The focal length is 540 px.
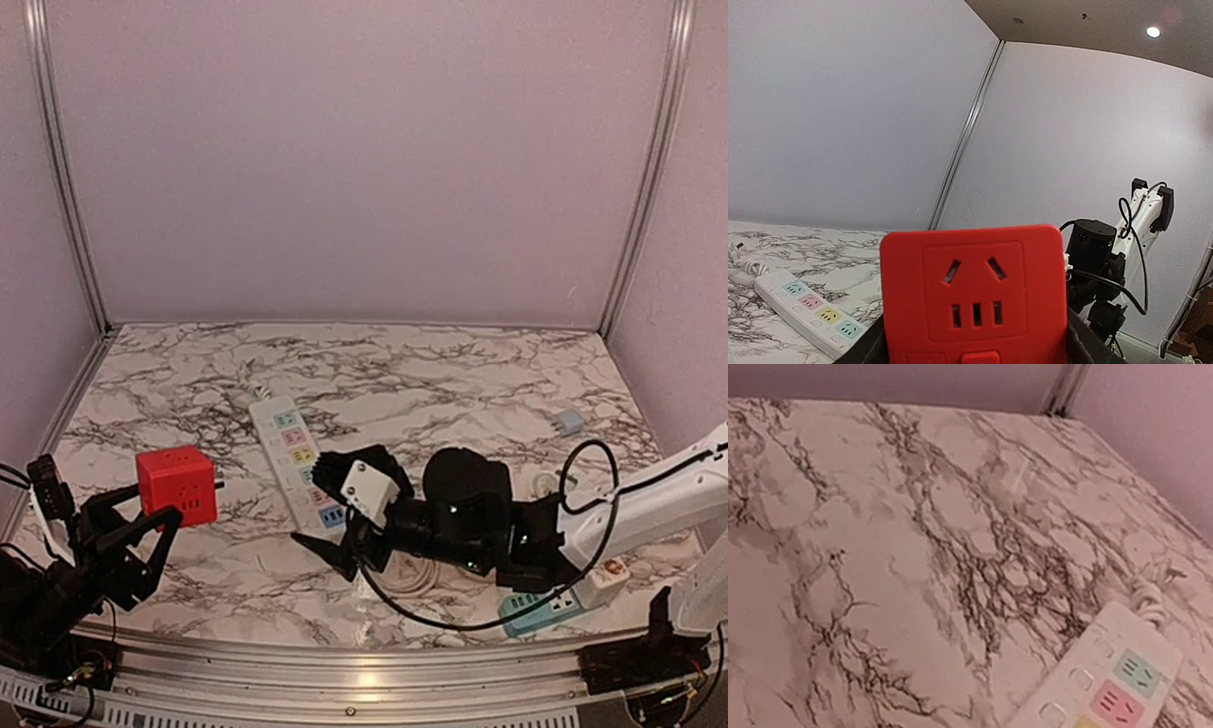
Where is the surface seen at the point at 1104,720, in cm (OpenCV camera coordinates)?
(8.7, 10.9, 32.0)

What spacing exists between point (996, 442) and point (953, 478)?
123mm

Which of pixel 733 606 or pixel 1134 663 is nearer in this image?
pixel 733 606

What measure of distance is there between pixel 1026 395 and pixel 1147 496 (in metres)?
0.276

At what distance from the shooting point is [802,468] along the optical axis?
1.499 ft

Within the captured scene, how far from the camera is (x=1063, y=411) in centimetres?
87.4

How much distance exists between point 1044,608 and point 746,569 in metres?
0.233

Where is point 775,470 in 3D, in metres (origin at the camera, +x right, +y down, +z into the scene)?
(-0.169, -0.066, 0.443)

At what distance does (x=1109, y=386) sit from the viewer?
79.3 centimetres

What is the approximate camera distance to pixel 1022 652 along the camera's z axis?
0.384 metres

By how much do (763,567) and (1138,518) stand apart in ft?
1.456

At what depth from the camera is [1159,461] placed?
73.3 centimetres

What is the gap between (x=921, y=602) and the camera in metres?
0.385

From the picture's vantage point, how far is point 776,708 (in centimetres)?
27.7

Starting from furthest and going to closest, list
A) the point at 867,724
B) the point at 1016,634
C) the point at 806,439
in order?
1. the point at 806,439
2. the point at 1016,634
3. the point at 867,724

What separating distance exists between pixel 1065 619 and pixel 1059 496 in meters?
0.195

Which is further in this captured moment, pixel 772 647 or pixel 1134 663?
pixel 1134 663

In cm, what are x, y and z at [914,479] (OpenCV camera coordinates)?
(-5.4, -6.3, 50.8)

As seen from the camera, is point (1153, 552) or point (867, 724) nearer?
point (867, 724)

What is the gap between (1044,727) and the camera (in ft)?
0.984

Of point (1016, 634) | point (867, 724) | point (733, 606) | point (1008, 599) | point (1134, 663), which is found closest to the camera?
point (867, 724)

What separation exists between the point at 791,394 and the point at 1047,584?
1.322ft

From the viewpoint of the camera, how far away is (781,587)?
34.6cm
